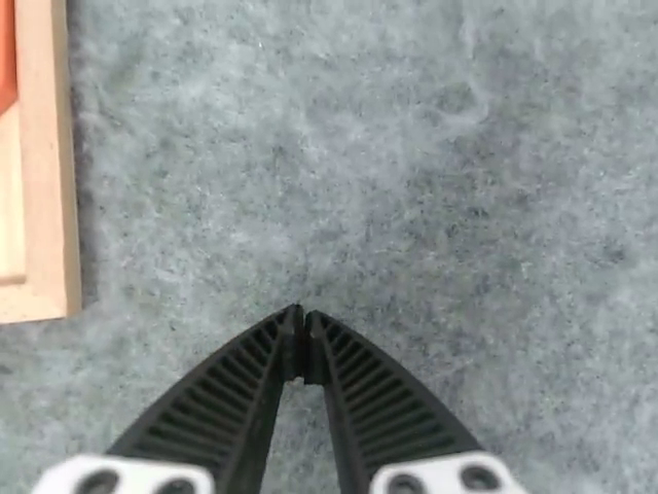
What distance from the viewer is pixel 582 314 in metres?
0.146

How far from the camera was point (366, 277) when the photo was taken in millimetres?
139

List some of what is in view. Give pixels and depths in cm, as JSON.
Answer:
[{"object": "tray", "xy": [46, 155], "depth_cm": 12.7}]

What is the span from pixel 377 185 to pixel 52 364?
105 mm

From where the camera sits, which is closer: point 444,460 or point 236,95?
point 444,460

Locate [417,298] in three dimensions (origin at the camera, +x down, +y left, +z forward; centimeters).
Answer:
(1.6, -2.4, 14.0)

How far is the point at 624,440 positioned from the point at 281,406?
107 millimetres

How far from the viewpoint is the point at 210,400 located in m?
0.091

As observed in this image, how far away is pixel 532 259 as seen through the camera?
0.478 feet

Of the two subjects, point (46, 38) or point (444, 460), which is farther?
point (46, 38)

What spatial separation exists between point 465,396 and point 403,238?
0.051 m

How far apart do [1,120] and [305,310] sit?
4.00 inches

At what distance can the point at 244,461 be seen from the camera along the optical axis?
0.083 metres

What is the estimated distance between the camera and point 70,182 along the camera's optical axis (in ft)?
0.425

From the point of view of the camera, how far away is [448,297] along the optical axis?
0.142 m

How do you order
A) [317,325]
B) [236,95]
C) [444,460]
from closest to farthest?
[444,460], [317,325], [236,95]

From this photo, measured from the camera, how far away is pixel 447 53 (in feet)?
0.490

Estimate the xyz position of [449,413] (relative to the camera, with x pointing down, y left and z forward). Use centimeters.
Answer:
(3.2, -2.1, 8.9)
